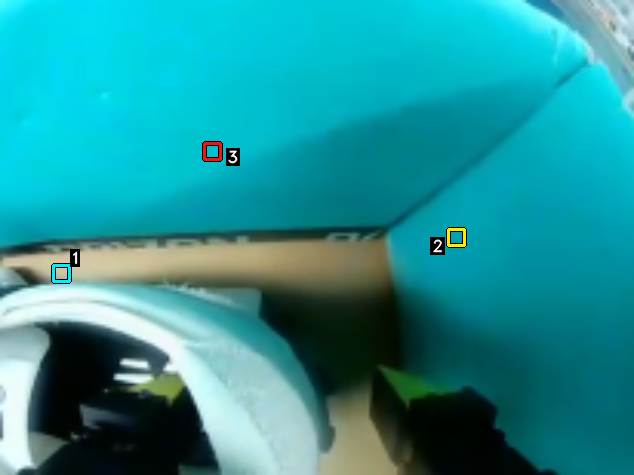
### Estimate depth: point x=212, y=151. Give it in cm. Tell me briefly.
Estimated at 8.0 centimetres.

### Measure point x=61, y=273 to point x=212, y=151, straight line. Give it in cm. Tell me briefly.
Close to 13.8 centimetres.

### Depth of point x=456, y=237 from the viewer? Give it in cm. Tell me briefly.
Somewhere near 11.6 centimetres.

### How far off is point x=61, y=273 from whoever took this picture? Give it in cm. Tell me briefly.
Maybe 13.9 centimetres.

